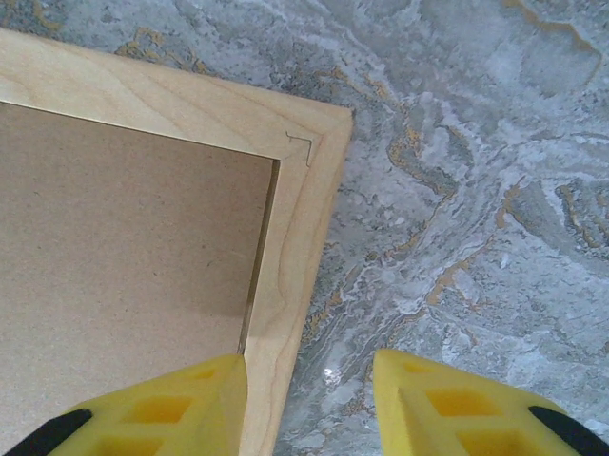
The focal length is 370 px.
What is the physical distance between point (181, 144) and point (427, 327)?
0.314 ft

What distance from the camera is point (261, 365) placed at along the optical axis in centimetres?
10.7

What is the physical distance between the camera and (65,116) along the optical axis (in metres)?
0.091

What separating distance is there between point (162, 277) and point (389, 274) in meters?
0.069

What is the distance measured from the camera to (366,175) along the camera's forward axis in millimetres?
107

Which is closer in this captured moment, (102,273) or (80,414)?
(80,414)

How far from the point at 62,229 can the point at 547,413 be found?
118mm

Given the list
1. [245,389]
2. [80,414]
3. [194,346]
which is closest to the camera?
[80,414]

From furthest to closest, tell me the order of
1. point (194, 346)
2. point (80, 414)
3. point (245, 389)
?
point (194, 346) → point (245, 389) → point (80, 414)

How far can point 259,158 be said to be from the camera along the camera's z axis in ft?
0.319

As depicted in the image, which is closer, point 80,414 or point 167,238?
point 80,414

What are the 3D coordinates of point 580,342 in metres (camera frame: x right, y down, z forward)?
(0.097, 0.040, 0.130)

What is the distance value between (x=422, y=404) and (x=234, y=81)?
86 mm

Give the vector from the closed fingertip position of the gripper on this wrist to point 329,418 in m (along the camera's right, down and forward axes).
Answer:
(0.008, 0.034, 0.041)

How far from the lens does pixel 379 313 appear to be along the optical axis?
0.122 metres

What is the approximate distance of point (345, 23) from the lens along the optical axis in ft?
0.309

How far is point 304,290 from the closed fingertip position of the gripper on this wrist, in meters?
0.020

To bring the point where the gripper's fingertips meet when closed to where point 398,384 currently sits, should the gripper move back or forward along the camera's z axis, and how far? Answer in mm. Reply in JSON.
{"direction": "back", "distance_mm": 22}

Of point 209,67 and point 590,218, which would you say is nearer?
point 209,67

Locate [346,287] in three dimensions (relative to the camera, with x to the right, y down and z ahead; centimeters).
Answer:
(1.3, 1.9, 11.8)

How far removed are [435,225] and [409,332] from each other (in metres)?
0.038

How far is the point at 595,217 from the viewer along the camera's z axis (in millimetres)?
116

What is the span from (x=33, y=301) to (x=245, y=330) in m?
0.064

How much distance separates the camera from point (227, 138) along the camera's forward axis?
3.42 inches

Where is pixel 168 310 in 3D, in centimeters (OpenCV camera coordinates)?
(-4.1, 2.4, 11.0)

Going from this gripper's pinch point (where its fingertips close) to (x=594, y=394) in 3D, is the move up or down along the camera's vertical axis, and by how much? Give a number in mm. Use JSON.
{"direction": "down", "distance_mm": 27}

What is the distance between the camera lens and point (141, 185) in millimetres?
98
